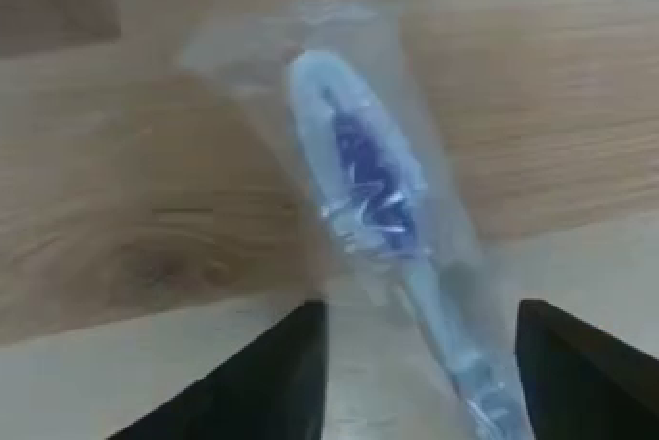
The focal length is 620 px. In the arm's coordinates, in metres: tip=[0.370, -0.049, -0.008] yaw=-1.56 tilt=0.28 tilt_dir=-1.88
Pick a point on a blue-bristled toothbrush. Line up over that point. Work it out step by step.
Blue-bristled toothbrush: pixel (369, 185)
Where the gripper would land: (422, 310)
Offset right in the image ≈ -0.009 m
Offset up in the image ≈ 0.025 m
Image right, in the arm's axes = (cos(yaw), sin(yaw)) = (cos(-1.56), sin(-1.56)) = (0.011, -1.000)
Image up, in the arm's axes = (-sin(yaw), cos(yaw)) = (1.000, 0.011)
Move = offset right × image right + offset up × image up = -0.009 × (0.011, -1.000) + 0.025 × (1.000, 0.011) = (0.025, 0.009) m
New position = tip + move = (0.370, -0.049) + (0.025, 0.009) = (0.395, -0.040) m
Length of the move = √(0.025² + 0.009²) = 0.027 m
Lined up before moving (within 0.02 m)? 0.027 ≥ 0.02, so no
